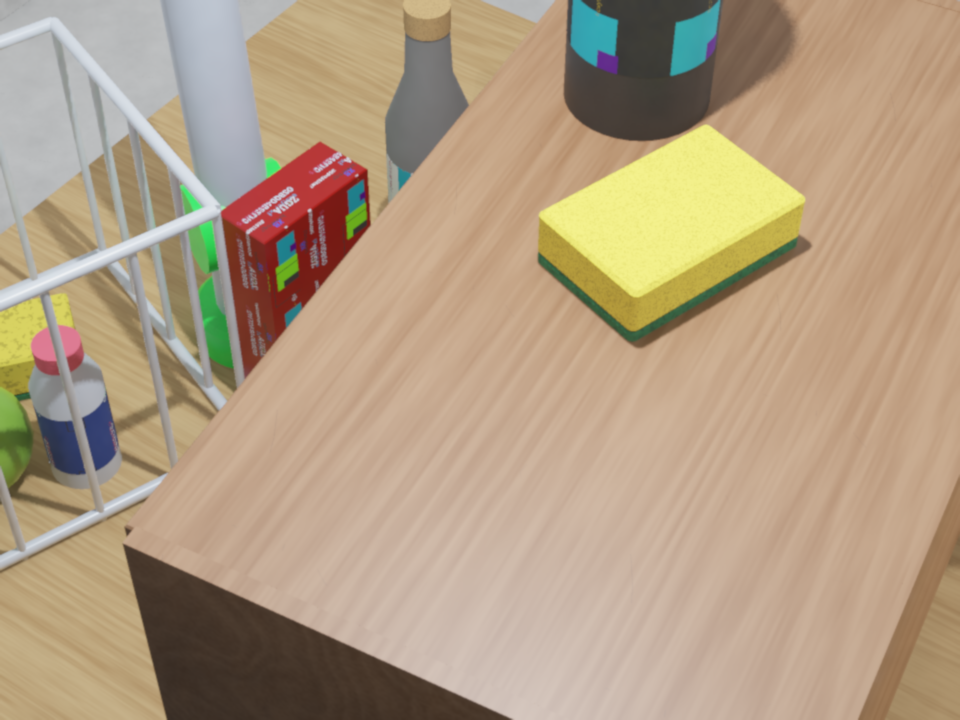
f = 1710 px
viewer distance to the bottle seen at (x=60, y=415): 1.050 m.
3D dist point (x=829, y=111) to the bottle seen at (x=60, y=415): 0.497 m.
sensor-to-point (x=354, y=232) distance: 1.080 m.
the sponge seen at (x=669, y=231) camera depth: 0.770 m.
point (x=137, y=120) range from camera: 1.024 m.
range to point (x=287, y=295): 1.056 m.
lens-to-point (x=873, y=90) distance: 0.889 m.
